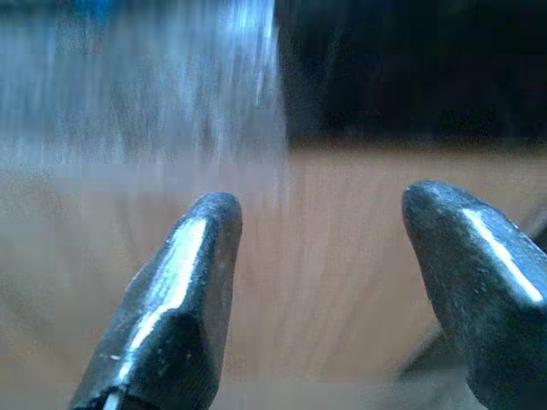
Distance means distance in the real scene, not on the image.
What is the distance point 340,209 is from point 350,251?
6.3cm

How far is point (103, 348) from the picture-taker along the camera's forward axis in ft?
0.184

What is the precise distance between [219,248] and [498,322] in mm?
53

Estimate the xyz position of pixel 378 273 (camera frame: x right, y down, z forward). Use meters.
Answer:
(0.109, 0.080, 0.362)

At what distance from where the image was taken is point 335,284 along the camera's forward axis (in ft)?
1.222

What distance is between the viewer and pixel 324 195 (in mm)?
273

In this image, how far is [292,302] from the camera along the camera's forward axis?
1.295 feet

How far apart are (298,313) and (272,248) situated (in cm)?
13.6

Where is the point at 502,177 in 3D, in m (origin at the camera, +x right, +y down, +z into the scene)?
(0.178, -0.016, 0.267)

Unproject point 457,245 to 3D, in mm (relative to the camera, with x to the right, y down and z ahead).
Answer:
(37, 10, 69)

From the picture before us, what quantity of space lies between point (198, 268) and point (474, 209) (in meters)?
0.058

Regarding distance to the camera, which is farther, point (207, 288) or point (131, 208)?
point (131, 208)

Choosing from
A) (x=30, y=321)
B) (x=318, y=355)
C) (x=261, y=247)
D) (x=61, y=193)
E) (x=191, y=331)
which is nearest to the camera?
(x=191, y=331)

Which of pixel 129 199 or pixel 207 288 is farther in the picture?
pixel 129 199

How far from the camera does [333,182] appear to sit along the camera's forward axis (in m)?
0.263

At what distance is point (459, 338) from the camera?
0.070 metres

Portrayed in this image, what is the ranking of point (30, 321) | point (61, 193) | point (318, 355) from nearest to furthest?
point (61, 193), point (30, 321), point (318, 355)

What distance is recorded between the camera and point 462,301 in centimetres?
6.8

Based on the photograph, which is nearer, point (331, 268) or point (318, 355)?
point (331, 268)

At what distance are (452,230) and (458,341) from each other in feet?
0.075

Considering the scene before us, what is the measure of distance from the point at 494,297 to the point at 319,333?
433 millimetres

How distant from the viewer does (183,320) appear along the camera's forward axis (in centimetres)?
5.7

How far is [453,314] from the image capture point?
0.072 meters
